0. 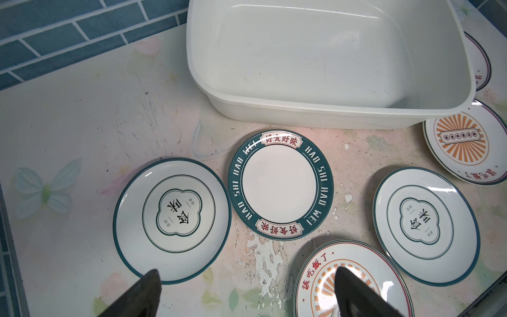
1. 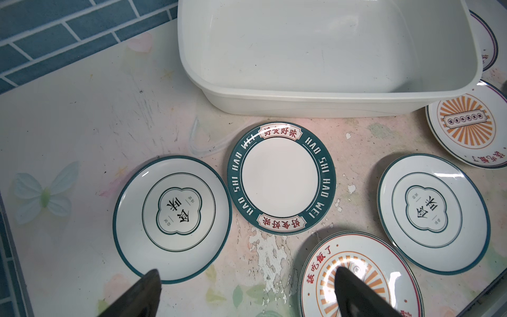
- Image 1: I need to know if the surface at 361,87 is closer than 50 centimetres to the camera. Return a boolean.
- true
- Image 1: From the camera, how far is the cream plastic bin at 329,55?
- 37 centimetres
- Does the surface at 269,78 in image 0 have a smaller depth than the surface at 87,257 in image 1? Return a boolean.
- false
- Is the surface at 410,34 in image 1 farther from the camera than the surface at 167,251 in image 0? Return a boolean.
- true
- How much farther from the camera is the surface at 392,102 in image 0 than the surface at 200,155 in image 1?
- 5 centimetres
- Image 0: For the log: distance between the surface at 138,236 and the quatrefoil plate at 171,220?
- 5 centimetres
